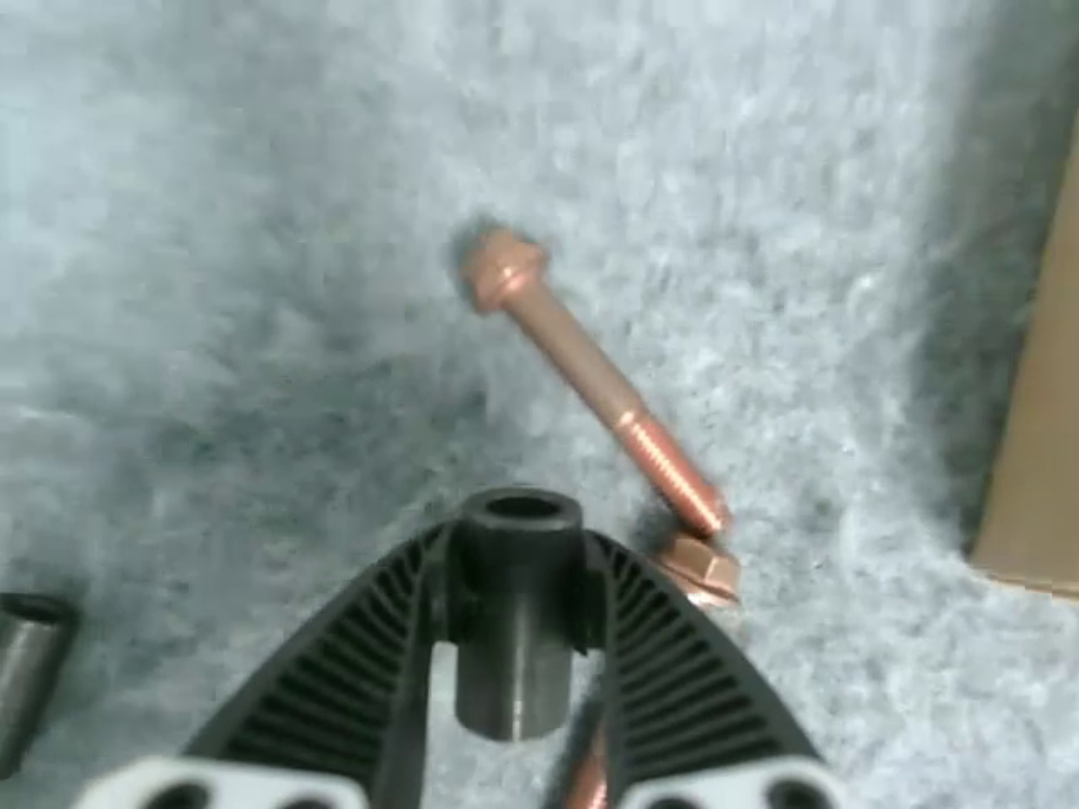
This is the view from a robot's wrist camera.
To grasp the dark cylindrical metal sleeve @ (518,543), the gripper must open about 1.6 centimetres.
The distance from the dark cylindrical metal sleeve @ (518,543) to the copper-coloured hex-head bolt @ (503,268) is 6.0 centimetres.
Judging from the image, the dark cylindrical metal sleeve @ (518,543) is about 3.9 centimetres long.
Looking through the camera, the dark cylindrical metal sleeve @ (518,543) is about 11.4 centimetres away.
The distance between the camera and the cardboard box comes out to 13.4 centimetres.
